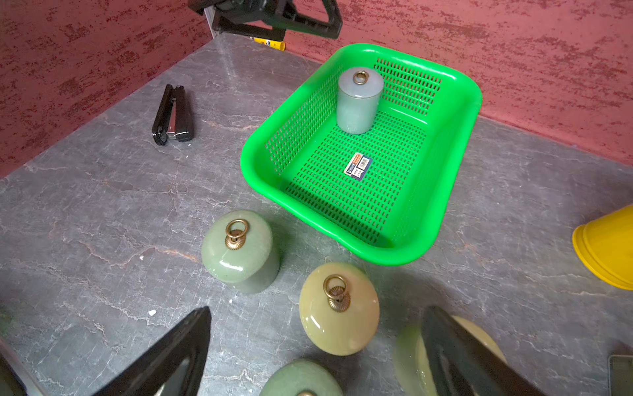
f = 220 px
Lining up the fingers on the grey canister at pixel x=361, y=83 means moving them 80mm right and 77mm up.
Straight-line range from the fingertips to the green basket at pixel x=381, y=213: 289mm.
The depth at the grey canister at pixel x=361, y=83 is 376mm.
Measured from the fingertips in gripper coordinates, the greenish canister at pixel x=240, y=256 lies 78mm left, 74mm down and 122mm forward.
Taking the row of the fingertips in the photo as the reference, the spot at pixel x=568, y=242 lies above it.
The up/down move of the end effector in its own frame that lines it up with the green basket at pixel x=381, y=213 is 99mm down.
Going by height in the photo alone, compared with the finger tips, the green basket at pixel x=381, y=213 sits higher.
